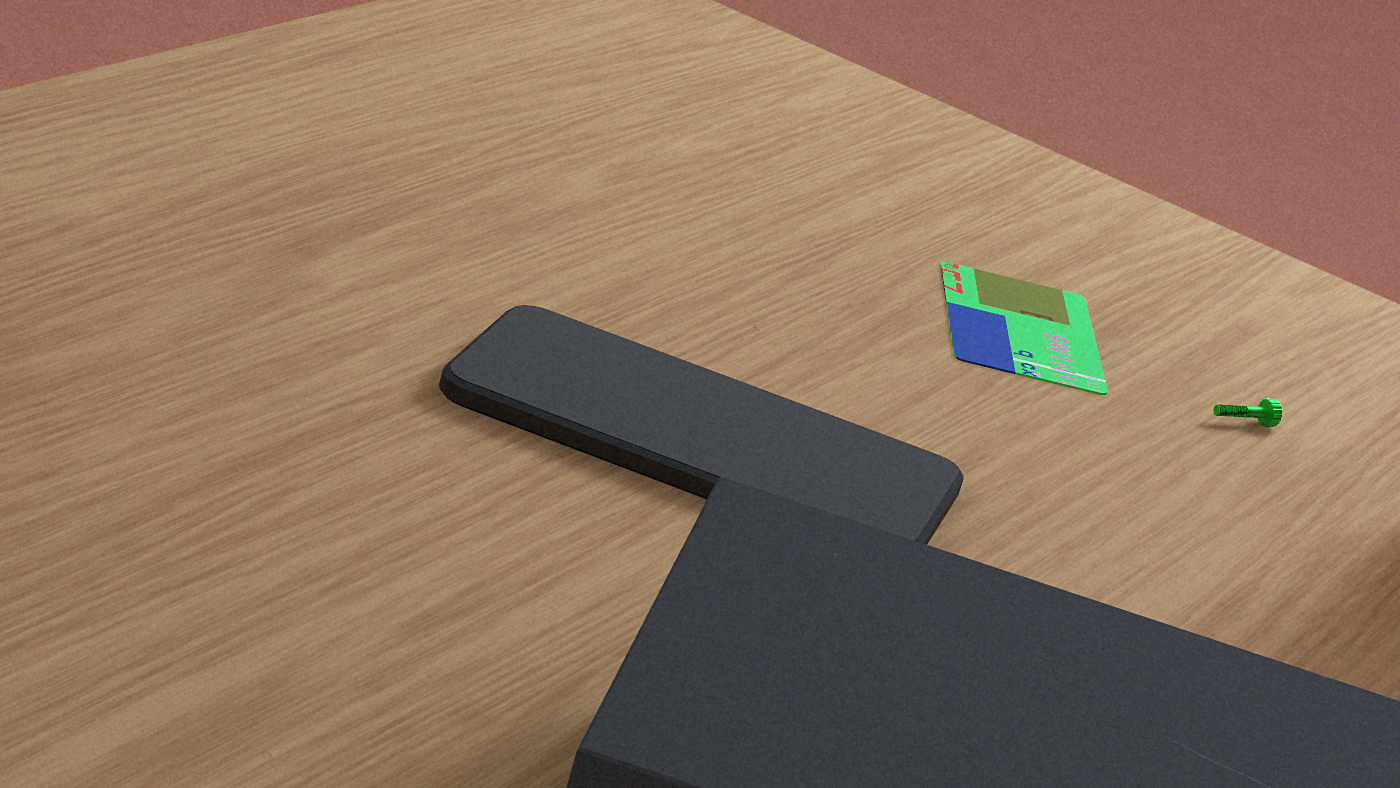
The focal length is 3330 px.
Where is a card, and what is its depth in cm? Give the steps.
Location: (1022, 328)
Edges: (947, 309), (1096, 346)
Size in the image = sqrt((1096 - 947)**2 + (346 - 309)**2) = 154 px
Actual size ~ 5.4 cm
Depth = focal length * actual size / size in the image = 3330 * 5.4 / 154 = 116.8 cm
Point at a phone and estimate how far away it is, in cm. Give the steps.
Location: (692, 423)
Edges: (467, 345), (941, 521)
Size in the image = sqrt((941 - 467)**2 + (521 - 345)**2) = 506 px
Actual size ~ 15.3 cm
Depth = focal length * actual size / size in the image = 3330 * 15.3 / 506 = 100.7 cm
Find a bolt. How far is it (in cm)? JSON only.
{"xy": [1262, 412], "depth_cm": 113.2}
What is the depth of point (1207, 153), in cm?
355.2
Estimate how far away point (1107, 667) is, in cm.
80.1
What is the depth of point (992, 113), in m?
3.488
